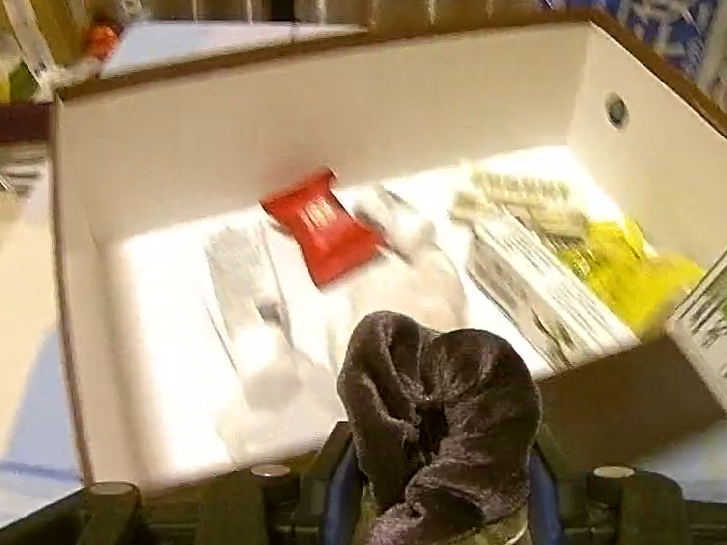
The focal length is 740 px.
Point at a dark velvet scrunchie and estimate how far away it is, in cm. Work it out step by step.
Location: (443, 411)
Edge pixels: (352, 441), (540, 420)
Span in the image = √((540 - 352)² + (441 - 420)²) = 189 px
Actual span ≈ 3.6 cm
Depth = focal length × actual span / span in the image = 740 × 3.6 / 189 = 14.1 cm
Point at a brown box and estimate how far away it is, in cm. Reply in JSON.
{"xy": [39, 4], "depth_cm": 87.7}
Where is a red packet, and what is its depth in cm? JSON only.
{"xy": [334, 244], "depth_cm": 41.6}
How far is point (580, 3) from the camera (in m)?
0.48
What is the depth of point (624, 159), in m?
0.48
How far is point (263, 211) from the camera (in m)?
0.45
